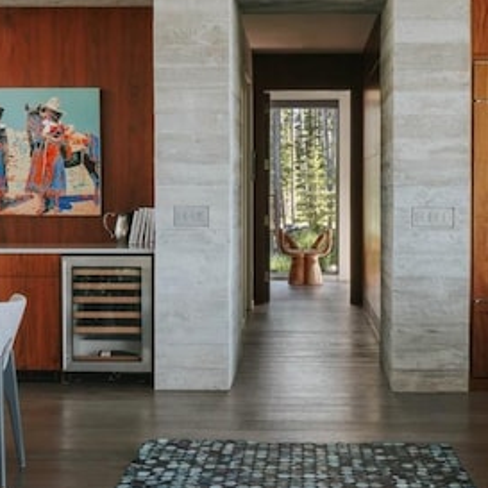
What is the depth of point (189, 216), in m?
4.92
